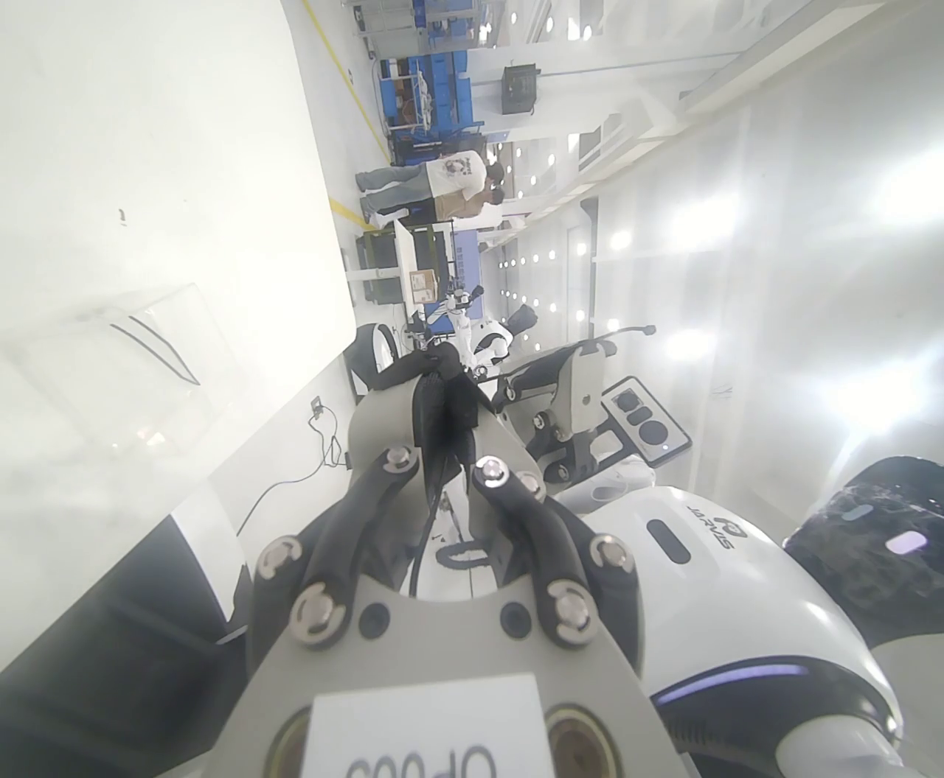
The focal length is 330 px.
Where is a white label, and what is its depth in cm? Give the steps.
Pixel: (480, 728)
Opposite edges: (310, 726), (544, 726)
Size in the image = 544 - 310 = 234 px
Real size ~ 3.4 cm
Depth = focal length * real size / size in the image = 330 * 3.4 / 234 = 4.8 cm
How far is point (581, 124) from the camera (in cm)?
492.0
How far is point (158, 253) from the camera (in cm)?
26.6
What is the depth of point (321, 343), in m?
0.56
